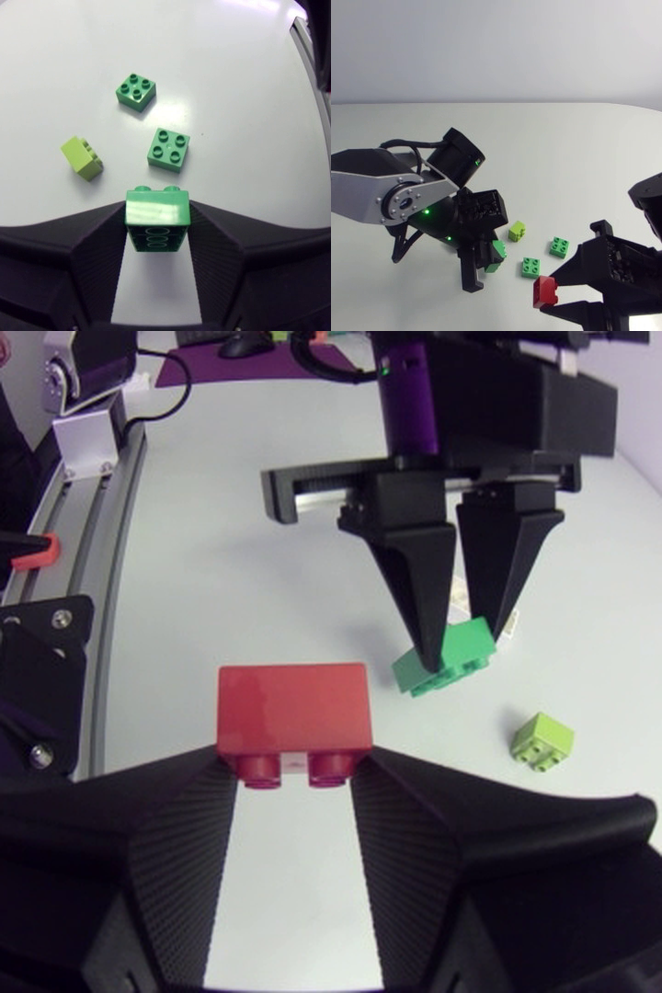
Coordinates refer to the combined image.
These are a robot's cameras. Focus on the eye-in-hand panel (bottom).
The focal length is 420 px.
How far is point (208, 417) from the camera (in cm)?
48.3
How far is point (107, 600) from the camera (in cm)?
27.6
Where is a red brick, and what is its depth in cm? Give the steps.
Position in the image: (293, 721)
Edges: (217, 729), (370, 723)
Size in pixels = √((370 - 217)² + (729 - 723)²) = 153 px
Physical size ≈ 3.3 cm
Distance from the camera = focal length · physical size / size in pixels = 420 · 3.3 / 153 = 9.1 cm
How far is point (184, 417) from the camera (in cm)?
48.4
